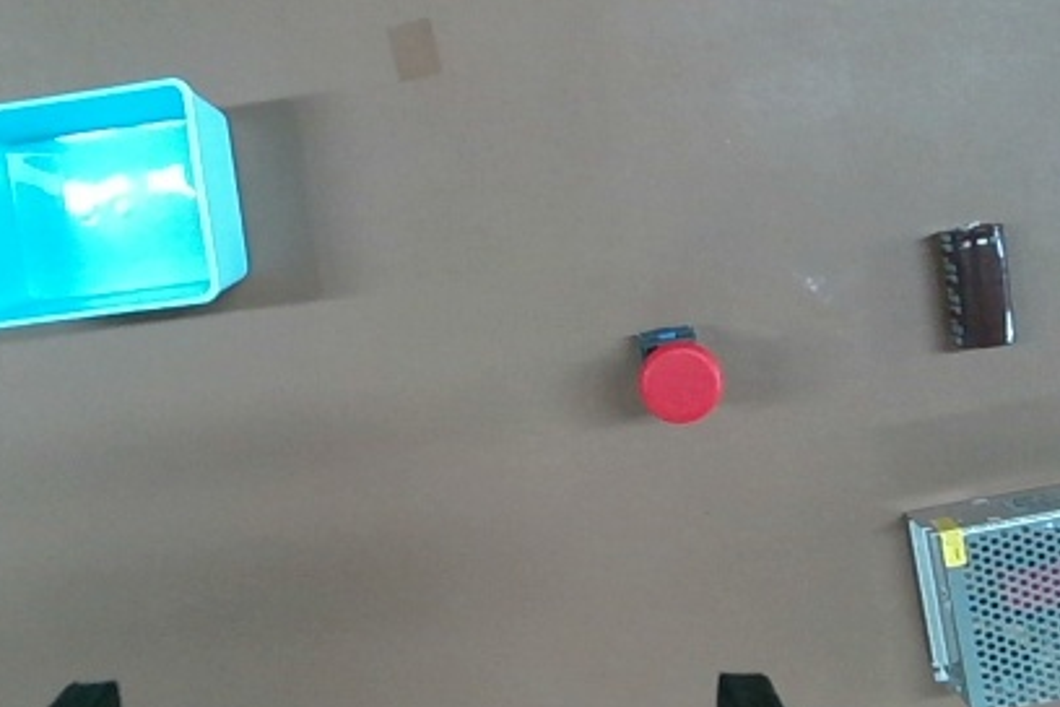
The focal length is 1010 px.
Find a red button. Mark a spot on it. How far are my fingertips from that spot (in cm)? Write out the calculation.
Where the fingertips would meet: pixel (425, 701), depth ≈ 16.4 cm
Red button: pixel (679, 380), depth ≈ 46.9 cm
Forward = object depth - fingertip depth = 46.9 - 16.4 = 30.5 cm
Right of the fingertips ≈ 9.9 cm
Down from the fingertips ≈ -3.4 cm
Straight-line distance = √(forward² + right² + down²) = √(30.5² + 9.9² + (-3.4)²) = 32.2 cm
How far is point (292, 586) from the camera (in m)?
0.57
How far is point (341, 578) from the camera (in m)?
0.57
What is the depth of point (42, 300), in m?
0.56
